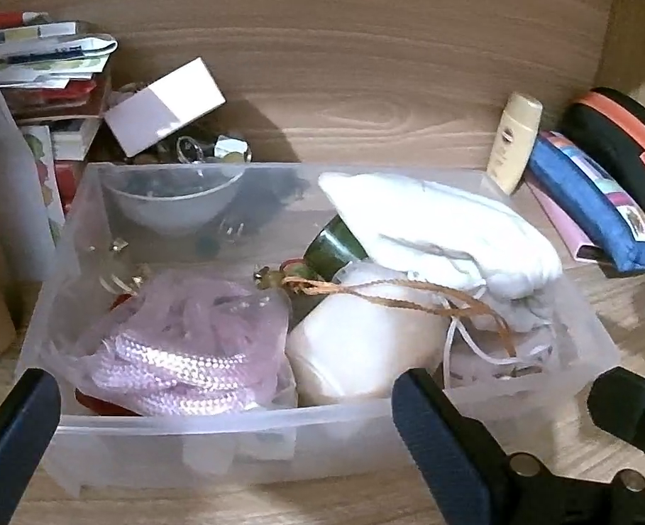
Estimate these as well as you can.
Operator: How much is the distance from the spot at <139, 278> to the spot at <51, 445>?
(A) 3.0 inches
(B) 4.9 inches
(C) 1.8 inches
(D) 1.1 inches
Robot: (B)
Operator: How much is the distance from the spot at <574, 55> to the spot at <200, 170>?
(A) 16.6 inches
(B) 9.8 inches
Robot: (A)
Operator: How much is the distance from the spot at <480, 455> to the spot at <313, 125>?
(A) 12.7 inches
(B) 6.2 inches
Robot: (A)
